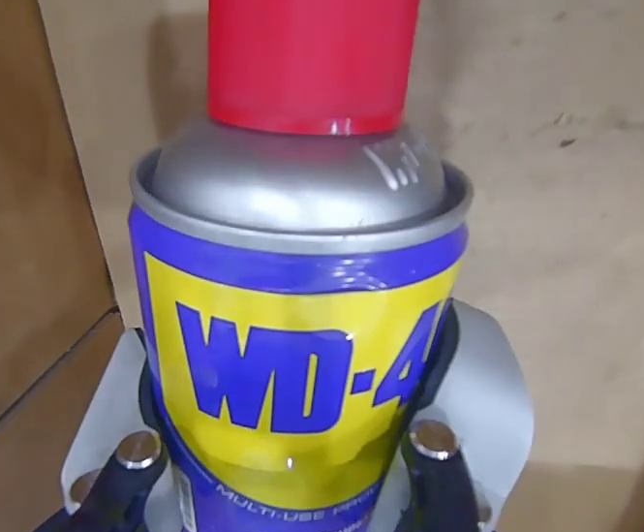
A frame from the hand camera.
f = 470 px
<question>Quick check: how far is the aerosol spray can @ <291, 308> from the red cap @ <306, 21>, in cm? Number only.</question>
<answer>4.0</answer>
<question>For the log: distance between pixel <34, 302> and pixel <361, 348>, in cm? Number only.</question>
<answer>10.6</answer>
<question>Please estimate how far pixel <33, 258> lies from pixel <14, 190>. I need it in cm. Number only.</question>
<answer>2.0</answer>
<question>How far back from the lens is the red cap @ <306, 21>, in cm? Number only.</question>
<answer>6.9</answer>
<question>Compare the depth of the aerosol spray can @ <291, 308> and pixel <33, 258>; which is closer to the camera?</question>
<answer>aerosol spray can @ <291, 308></answer>
